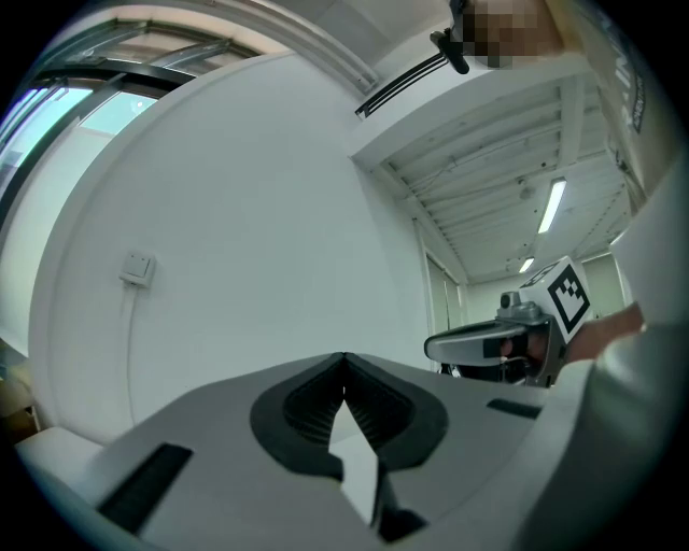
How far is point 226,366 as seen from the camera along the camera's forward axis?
0.358 meters

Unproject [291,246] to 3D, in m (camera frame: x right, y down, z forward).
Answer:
(-0.201, -0.106, 0.596)

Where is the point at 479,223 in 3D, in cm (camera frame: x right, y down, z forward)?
(208.0, -79.3, 201.0)

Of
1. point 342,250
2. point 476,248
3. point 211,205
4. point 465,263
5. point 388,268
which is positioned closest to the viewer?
point 211,205

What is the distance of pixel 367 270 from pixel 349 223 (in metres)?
0.287

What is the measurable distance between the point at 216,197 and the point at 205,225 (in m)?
0.112

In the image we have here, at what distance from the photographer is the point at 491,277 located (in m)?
3.664

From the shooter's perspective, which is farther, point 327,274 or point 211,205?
point 327,274

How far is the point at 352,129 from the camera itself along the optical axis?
118.5 cm

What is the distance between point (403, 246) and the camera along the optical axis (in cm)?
136.4

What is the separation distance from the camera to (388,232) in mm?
1207

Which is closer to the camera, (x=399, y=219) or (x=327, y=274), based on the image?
(x=327, y=274)

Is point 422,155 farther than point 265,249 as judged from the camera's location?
Yes

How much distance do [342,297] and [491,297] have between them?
16.247 feet

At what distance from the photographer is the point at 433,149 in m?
1.173

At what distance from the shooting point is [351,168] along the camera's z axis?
3.477 feet

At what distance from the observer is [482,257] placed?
297.0 cm

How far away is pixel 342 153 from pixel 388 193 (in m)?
0.593

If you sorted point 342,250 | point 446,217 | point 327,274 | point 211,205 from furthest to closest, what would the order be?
point 446,217 → point 342,250 → point 327,274 → point 211,205

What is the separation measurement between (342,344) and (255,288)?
16.67 inches

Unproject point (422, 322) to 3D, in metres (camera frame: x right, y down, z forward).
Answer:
(0.703, 0.428, 1.345)

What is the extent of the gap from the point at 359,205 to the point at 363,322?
0.727m

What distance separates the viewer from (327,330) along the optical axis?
62.9cm
